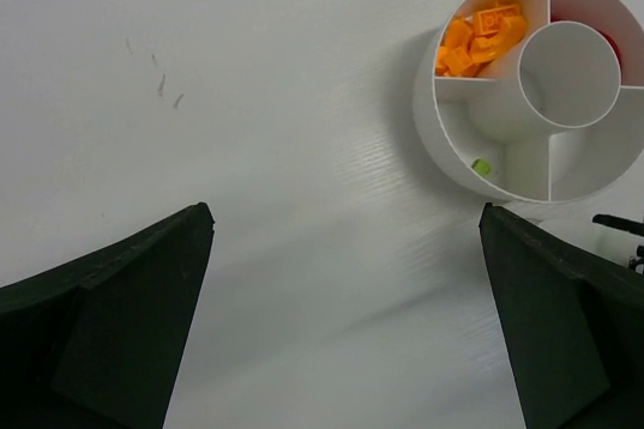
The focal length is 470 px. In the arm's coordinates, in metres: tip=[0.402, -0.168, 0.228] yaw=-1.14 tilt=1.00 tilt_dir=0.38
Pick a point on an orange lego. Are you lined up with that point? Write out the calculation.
Orange lego: at (485, 18)
Going straight down, the gripper lands at: (331, 215)
Gap right in the image ≈ 0.106 m
Gap up in the image ≈ 0.136 m
Image right, in the arm's axes = (cos(yaw), sin(yaw)) = (cos(-1.14), sin(-1.14)) = (0.418, -0.909)
Image up, in the arm's axes = (-sin(yaw), cos(yaw)) = (0.909, 0.418)
Move = gap right * image right + gap up * image up = 0.106 * (0.418, -0.909) + 0.136 * (0.909, 0.418) = (0.168, -0.040) m
Target = tip + move = (0.402, -0.168) + (0.168, -0.040) = (0.570, -0.208) m
Length of the move = sqrt(0.168^2 + (-0.040)^2) = 0.173 m
Lined up (within 0.02 m)? 0.173 >= 0.02, so no
